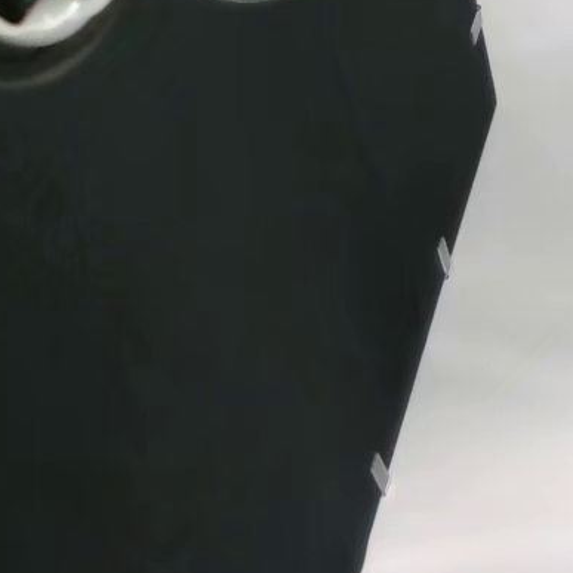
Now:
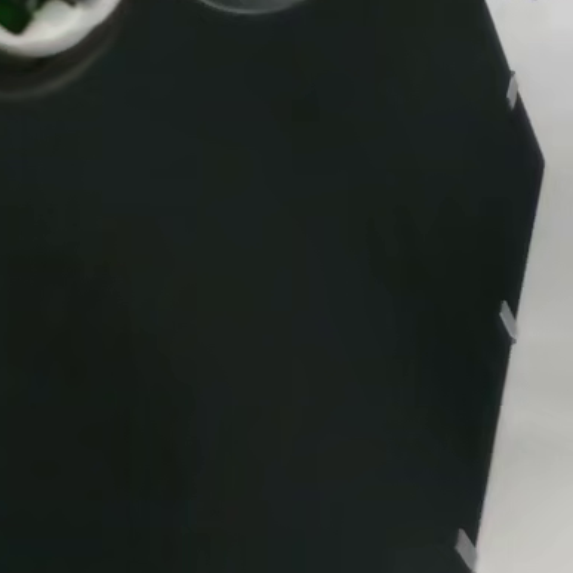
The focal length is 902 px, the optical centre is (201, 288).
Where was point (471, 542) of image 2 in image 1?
[384, 465]
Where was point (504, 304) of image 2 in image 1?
[442, 240]
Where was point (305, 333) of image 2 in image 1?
[256, 252]
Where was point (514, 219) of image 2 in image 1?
[461, 156]
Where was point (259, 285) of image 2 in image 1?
[218, 198]
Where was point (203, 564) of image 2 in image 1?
[138, 470]
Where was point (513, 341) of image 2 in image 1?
[445, 276]
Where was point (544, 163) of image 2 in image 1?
[495, 101]
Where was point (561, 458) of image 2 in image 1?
[478, 392]
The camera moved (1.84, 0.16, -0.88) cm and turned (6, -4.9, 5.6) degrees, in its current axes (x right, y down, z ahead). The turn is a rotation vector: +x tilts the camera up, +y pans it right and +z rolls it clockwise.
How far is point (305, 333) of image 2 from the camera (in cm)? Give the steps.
Match in image 1: (256, 252)
Lens distortion: small
Without the rotation = (256, 252) rotated by (-6, 4.9, -5.6) degrees = (335, 338)
Parallax in x = 335 - 305 = 30 px
Pixels from centre = 335 - 201 = 134 px
Depth = (focal length * move right - pixels from centre * move ahead) / parallax = (902 * 1.84 - 134 * (-0.88)) / 30 = (1659.68 - (-117.92)) / 30 = 1777.6 / 30 = 59.3 cm
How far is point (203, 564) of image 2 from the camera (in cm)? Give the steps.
Match in image 1: (138, 470)
Lens distortion: small
Without the rotation = (138, 470) rotated by (-6, 4.9, -5.6) degrees = (238, 572)
Parallax in x = 238 - 203 = 35 px
Pixels from centre = 238 - 201 = 37 px
Depth = (focal length * move right - pixels from centre * move ahead) / parallax = (902 * 1.84 - 37 * (-0.88)) / 35 = (1659.68 - (-32.56)) / 35 = 1692.24 / 35 = 48.3 cm
